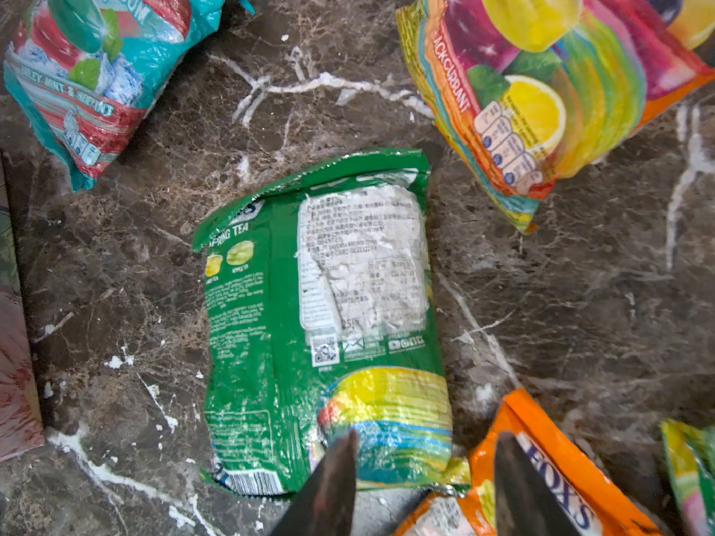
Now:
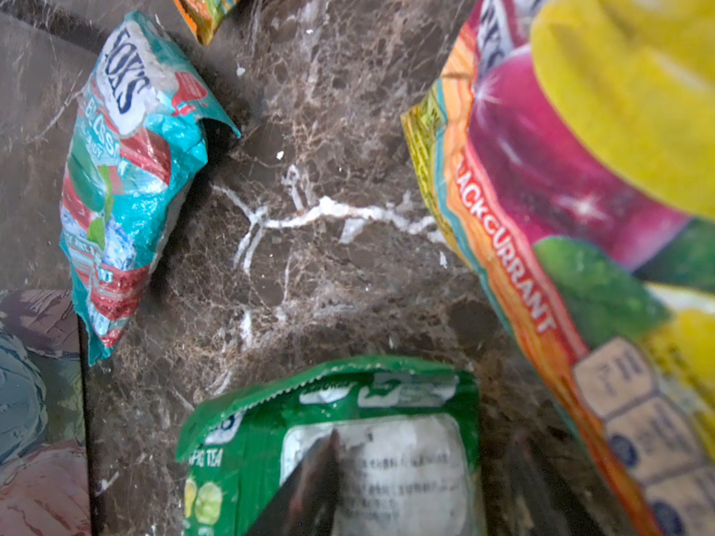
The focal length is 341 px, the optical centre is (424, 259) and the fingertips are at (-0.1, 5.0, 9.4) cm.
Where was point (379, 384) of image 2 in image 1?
[369, 173]
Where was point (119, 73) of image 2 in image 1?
out of view
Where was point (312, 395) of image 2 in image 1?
[320, 185]
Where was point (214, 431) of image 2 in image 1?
[237, 215]
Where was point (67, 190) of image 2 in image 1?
[45, 28]
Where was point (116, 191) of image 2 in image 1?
[128, 34]
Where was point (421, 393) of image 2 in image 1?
[396, 177]
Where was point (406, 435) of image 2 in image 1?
[387, 191]
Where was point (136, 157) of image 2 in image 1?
[160, 7]
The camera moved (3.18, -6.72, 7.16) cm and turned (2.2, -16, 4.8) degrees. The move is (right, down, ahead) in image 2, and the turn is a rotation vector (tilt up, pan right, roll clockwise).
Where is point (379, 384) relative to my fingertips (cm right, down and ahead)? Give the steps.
Same point in image 1: (369, 173)
Lens distortion: small, but non-square pixels can throw off triangulation
Estimated depth ≈ 9.6 cm
Right of the camera ≈ -1.3 cm
Down from the camera ≈ 3.3 cm
From the fingertips = (right, down, depth) - fingertips = (-1.3, 3.3, 9.6) - (-0.1, 5.0, 9.4) = (-1.2, -1.7, 0.2) cm
Between the fingers? maybe
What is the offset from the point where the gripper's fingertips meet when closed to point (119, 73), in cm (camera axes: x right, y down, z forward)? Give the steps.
Same point in image 1: out of view, so can't triangulate
Estimated depth ≈ 16.2 cm
Right of the camera ≈ -14.6 cm
Down from the camera ≈ -8.3 cm
From the fingertips = (right, down, depth) - fingertips = (-14.6, -8.3, 16.2) - (-0.1, 5.0, 9.4) = (-14.5, -13.3, 6.8) cm
Between the fingers? no
